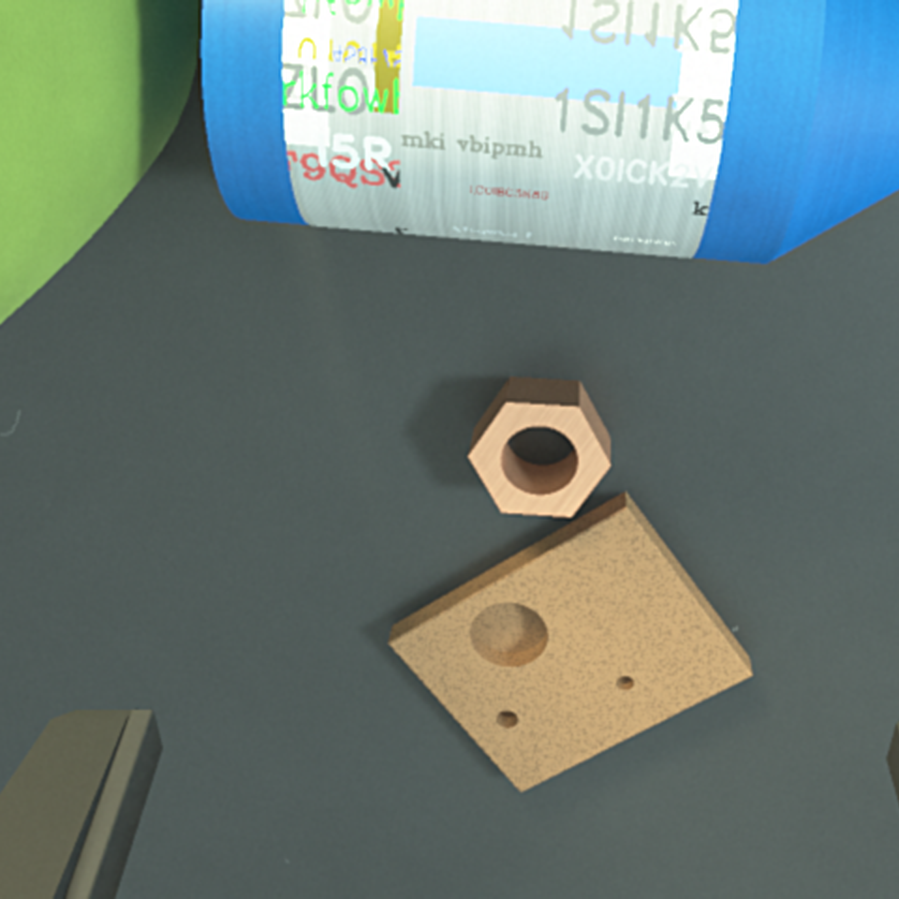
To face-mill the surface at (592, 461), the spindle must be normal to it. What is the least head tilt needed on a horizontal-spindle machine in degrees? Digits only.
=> 89
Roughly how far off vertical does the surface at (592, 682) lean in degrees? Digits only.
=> 90
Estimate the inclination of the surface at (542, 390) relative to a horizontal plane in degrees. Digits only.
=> 90
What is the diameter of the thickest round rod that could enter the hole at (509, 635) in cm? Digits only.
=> 2
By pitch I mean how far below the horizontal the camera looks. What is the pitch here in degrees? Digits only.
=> 63
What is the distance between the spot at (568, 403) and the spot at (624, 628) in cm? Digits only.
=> 8
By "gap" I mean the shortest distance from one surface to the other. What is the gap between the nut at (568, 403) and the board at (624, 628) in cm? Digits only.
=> 1
